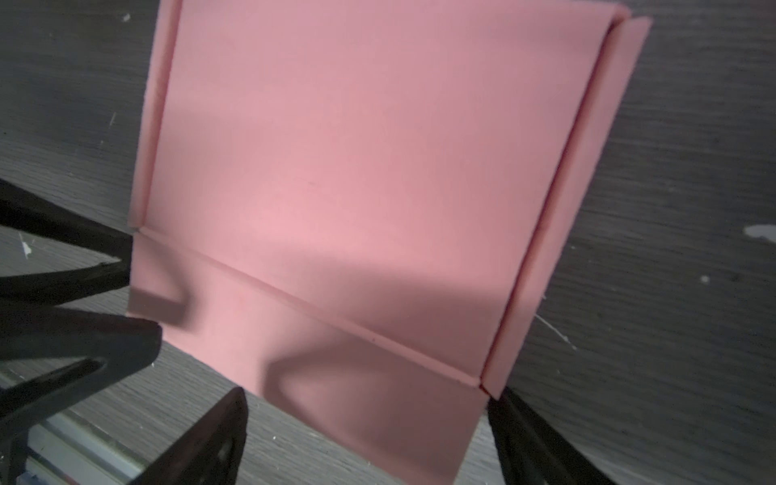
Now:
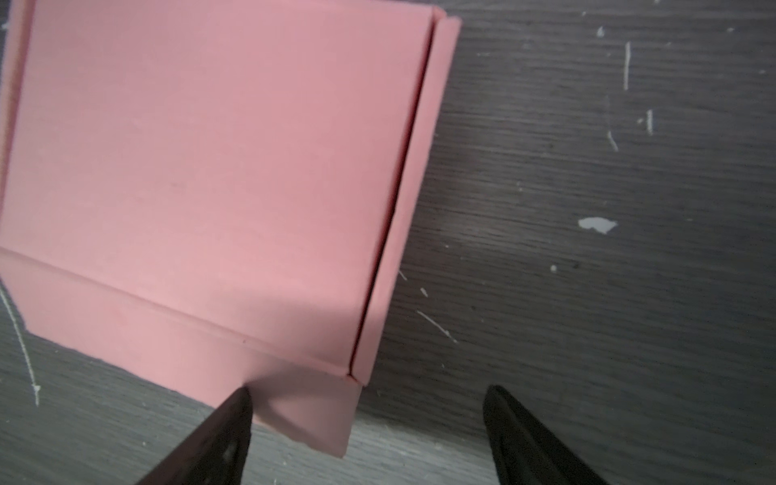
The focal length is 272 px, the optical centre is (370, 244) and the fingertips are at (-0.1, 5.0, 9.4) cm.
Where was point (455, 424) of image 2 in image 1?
[567, 432]
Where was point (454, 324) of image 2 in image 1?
[575, 330]
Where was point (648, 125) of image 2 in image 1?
out of view
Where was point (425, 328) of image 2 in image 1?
[541, 331]
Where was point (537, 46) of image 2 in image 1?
[710, 21]
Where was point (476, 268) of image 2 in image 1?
[607, 273]
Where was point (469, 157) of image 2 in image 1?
[608, 151]
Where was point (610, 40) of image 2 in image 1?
out of view
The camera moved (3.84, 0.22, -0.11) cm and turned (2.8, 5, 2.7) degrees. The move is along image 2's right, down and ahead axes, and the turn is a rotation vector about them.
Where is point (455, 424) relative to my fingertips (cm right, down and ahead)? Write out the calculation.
Same point in image 1: (567, 432)
Lens distortion: small
With the camera's turn undone = (567, 432) rotated by (-2.8, -5, -2.7) degrees = (547, 432)
Disparity in x = 547 - 455 = 92 px
Pixels from centre = 547 - 370 = 177 px
Depth = (focal length * move right - pixels from centre * move ahead) / disparity = (272 * 3.84 - 177 * (-0.11)) / 92 = (1044.48 - (-19.47)) / 92 = 1063.95 / 92 = 11.6 cm
Right of the camera ≈ 3.6 cm
Down from the camera ≈ 7.2 cm
Offset = (right, down, depth) - fingertips = (3.6, 7.2, 11.6) - (-0.1, 5.0, 9.4) = (3.7, 2.2, 2.2) cm
Between the fingers? no
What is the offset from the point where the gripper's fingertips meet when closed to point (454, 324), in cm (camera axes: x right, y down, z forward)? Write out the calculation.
Same point in image 1: (575, 330)
Lens distortion: small
With the camera's turn undone = (575, 330) rotated by (-2.8, -5, -2.7) degrees = (547, 330)
Disparity in x = 547 - 454 = 93 px
Pixels from centre = 547 - 370 = 177 px
Depth = (focal length * move right - pixels from centre * move ahead) / disparity = (272 * 3.84 - 177 * (-0.11)) / 93 = (1044.48 - (-19.47)) / 93 = 1063.95 / 93 = 11.4 cm
Right of the camera ≈ 3.5 cm
Down from the camera ≈ 3.1 cm
Offset = (right, down, depth) - fingertips = (3.5, 3.1, 11.4) - (-0.1, 5.0, 9.4) = (3.6, -1.9, 2.0) cm
Between the fingers? no
